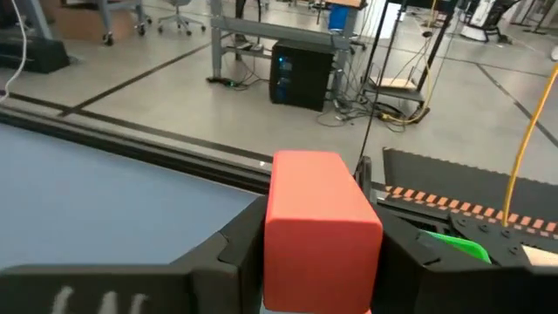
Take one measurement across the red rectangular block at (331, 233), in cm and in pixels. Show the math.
True size ≈ 3.1 cm
Opposite edges: (264, 229), (382, 236)
Size in pixels = √((382 − 264)² + (236 − 229)²) = 118 px
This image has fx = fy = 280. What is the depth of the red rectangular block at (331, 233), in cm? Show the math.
Depth = focal length × true size ÷ size in pixels = 280 × 3.1 ÷ 118 = 7.4 cm
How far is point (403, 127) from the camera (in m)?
2.365
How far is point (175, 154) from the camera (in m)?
0.327
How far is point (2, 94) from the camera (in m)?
1.863
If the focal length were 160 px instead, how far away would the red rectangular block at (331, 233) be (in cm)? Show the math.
Depth = focal length × true size ÷ size in pixels = 160 × 3.1 ÷ 118 = 4.2 cm
